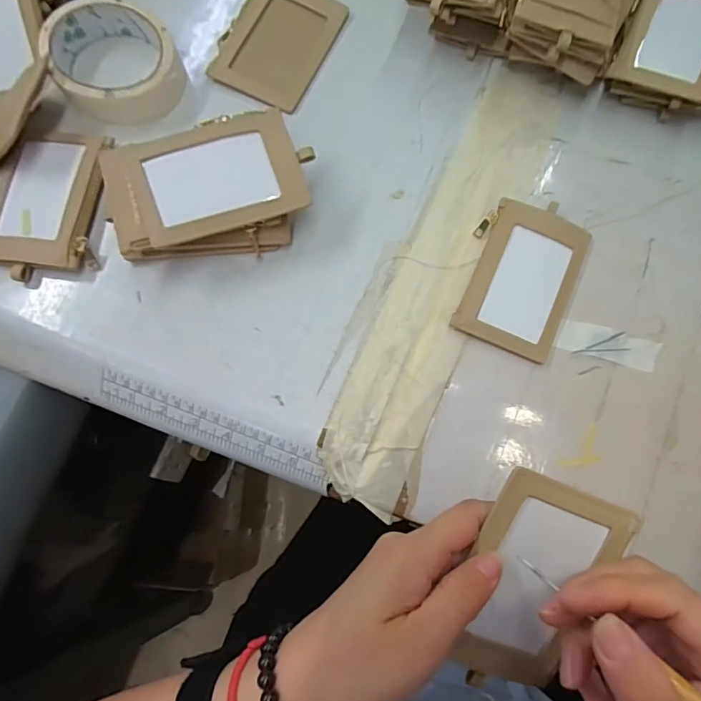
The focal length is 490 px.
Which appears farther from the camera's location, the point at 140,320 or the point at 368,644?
the point at 140,320

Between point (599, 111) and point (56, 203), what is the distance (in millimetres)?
419

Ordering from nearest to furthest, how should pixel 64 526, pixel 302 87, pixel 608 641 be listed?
1. pixel 608 641
2. pixel 302 87
3. pixel 64 526

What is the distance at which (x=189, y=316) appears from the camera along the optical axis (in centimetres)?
36.9

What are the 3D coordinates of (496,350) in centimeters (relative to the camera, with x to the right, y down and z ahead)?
(10.8, 0.2, 34.7)

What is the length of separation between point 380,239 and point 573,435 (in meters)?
0.203

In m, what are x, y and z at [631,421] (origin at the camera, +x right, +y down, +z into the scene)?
(0.202, 0.051, 0.324)

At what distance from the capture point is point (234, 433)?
0.353 metres

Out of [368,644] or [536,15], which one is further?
[536,15]

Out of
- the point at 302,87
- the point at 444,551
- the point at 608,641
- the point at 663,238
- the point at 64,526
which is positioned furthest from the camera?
the point at 64,526

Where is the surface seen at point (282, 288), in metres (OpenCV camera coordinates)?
(-0.047, -0.042, 0.374)

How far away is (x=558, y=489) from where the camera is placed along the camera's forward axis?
21.7cm

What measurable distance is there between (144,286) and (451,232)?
23.0 centimetres

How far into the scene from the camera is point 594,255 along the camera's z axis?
1.176 ft

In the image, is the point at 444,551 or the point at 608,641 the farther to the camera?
the point at 444,551

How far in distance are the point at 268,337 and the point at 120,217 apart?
126mm

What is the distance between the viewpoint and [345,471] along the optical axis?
0.333 meters

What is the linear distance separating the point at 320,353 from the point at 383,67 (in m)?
0.249

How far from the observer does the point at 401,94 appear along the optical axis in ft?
1.374

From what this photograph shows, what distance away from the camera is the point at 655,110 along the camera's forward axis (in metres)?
0.391

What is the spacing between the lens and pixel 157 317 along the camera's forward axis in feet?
1.220

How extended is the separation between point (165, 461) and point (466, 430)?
0.496 metres

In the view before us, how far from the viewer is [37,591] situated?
1.992ft
